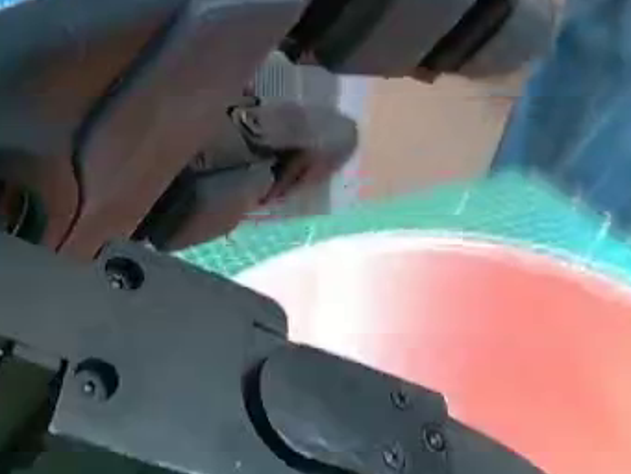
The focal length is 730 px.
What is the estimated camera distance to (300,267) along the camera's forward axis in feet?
0.83

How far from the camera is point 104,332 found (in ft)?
0.22

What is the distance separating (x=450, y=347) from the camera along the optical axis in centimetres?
27.6

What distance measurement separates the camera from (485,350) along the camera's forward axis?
0.901 feet

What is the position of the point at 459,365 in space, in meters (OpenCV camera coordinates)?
(0.054, 0.049, 0.275)

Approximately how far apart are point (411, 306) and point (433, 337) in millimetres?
15

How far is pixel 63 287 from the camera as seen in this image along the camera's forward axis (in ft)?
0.22

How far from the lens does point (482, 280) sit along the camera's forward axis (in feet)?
0.90

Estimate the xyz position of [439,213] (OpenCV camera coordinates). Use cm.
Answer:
(8.0, -1.5, 48.0)

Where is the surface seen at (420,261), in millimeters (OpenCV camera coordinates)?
(39, 10, 273)

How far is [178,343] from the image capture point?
0.07 m

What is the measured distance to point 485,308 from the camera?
274 mm

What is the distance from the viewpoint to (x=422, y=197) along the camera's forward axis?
1.628 feet
